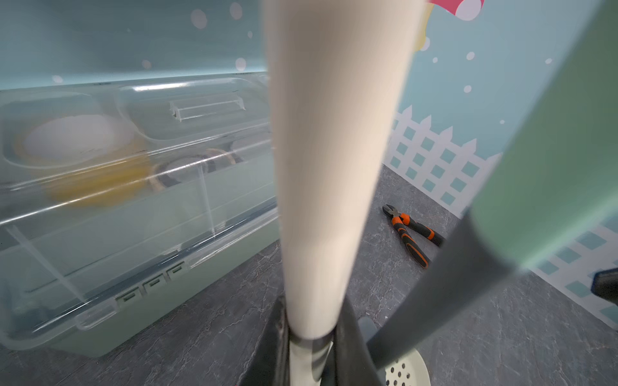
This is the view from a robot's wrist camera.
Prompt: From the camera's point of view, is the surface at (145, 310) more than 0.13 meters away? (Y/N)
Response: Y

